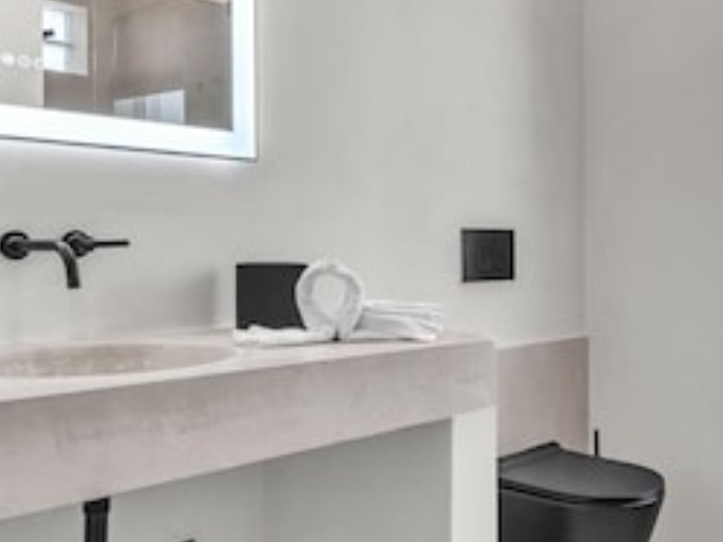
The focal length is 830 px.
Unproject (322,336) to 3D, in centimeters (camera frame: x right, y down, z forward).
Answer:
(-6, 11, 146)

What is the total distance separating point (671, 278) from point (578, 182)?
1.43 ft

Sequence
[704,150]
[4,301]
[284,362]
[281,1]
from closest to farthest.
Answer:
[284,362] → [4,301] → [281,1] → [704,150]

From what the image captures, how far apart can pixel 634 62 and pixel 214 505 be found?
1.76m

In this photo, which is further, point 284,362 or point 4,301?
point 4,301

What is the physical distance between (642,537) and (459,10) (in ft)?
4.70

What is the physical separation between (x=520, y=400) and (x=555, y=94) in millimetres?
948

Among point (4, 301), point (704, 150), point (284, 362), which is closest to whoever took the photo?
point (284, 362)

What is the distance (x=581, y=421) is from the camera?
8.47 feet

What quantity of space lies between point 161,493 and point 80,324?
14.2 inches

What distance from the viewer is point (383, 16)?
203cm

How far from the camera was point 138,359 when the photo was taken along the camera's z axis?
146 cm

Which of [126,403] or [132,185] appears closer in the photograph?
[126,403]

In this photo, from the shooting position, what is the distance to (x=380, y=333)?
1.46 meters

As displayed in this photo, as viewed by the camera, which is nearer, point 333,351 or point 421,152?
point 333,351

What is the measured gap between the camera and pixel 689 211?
2.36m

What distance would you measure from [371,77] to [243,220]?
1.65 feet

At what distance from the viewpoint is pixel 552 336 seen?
251 cm

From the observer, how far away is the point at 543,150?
2.48 metres

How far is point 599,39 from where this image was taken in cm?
258

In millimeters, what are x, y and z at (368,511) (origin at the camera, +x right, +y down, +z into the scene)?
(25, 435, 1530)

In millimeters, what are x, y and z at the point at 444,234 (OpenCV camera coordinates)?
(231, -97, 2173)

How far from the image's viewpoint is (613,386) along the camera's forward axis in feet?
8.40
